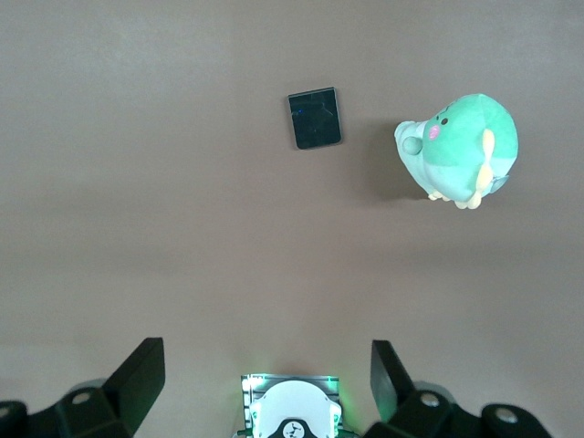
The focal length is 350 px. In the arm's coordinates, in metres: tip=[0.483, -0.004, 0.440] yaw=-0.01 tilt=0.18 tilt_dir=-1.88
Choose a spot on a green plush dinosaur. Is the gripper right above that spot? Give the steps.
Green plush dinosaur: pixel (459, 154)
Where the gripper would land: (298, 181)
Offset right in the image ≈ 0.192 m
Offset up in the image ≈ 0.060 m
Image right, in the arm's axes = (cos(yaw), sin(yaw)) = (cos(-0.01), sin(-0.01)) = (1.000, -0.010)
Image up, in the arm's axes = (-sin(yaw), cos(yaw)) = (0.010, 1.000)
Move = offset right · image right + offset up · image up = 0.192 · (1.000, -0.010) + 0.060 · (0.010, 1.000) = (0.193, 0.058) m
New position = tip + move = (0.483, -0.004) + (0.193, 0.058) = (0.676, 0.054) m
Length of the move = √(0.193² + 0.058²) = 0.202 m
Lined up (within 0.02 m)? 0.202 ≥ 0.02, so no
